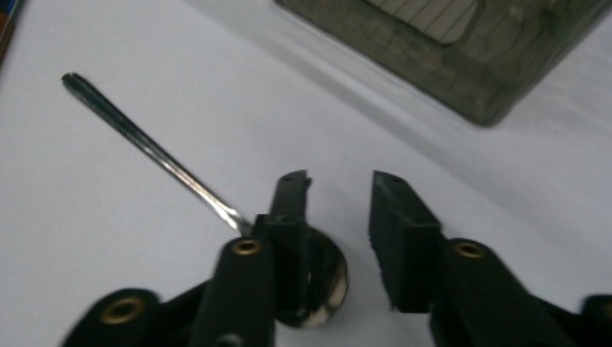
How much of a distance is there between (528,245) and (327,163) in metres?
0.091

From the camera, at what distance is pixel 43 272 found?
13.4 cm

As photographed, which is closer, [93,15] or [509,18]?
[509,18]

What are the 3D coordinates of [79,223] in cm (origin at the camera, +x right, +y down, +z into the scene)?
(-10.1, 2.2, 14.2)

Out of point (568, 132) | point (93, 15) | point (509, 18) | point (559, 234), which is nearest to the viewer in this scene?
point (509, 18)

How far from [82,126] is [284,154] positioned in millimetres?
105

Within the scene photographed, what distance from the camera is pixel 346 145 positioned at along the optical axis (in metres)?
0.154

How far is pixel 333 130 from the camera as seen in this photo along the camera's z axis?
15.8 centimetres

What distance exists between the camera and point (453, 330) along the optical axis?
0.062 m

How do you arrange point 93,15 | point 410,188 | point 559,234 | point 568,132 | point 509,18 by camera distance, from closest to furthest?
point 410,188 → point 509,18 → point 559,234 → point 568,132 → point 93,15

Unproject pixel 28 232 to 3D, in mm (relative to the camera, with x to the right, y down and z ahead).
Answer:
(-122, 26, 141)

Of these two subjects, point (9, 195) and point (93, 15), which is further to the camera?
point (93, 15)

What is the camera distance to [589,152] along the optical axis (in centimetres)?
14.9

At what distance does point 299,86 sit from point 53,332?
0.492ft

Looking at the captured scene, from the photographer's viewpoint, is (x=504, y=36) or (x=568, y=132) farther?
(x=568, y=132)

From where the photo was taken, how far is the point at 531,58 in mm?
118

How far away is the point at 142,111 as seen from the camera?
16.5 cm

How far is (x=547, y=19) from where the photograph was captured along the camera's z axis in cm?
10.5

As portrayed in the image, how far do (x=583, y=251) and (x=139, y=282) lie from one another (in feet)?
0.596

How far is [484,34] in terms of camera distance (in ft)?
0.402

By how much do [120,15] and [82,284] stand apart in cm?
15.8

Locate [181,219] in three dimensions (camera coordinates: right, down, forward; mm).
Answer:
(-55, 20, 141)

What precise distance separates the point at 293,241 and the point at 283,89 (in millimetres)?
115
